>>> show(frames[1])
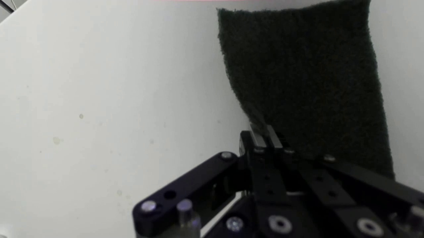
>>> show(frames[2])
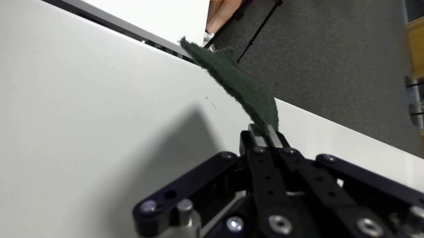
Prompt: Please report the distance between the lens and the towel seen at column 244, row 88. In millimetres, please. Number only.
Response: 170

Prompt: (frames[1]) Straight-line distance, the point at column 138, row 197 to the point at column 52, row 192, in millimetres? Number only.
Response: 102

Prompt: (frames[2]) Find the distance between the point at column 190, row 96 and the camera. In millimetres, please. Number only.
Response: 267

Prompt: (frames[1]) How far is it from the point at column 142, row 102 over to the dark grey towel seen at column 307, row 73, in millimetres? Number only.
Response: 143

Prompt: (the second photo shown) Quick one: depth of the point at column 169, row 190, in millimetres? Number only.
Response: 95

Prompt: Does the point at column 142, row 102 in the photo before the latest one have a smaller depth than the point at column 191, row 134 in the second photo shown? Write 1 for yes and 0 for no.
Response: 1

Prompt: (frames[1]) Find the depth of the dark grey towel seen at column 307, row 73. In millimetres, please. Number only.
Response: 168

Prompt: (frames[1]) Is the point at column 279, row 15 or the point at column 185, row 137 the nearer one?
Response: point at column 279, row 15

